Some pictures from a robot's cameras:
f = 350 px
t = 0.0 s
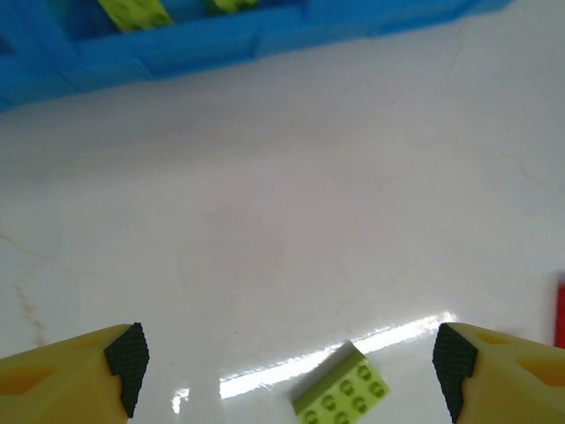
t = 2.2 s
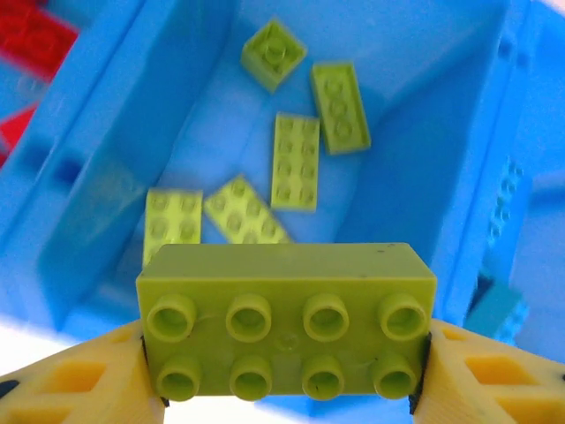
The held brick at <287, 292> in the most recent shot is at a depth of 0.073 meters.
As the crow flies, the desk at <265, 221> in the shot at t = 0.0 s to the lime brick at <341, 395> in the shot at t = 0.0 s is 0.133 meters.
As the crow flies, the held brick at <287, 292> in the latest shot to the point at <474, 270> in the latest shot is 0.108 meters.
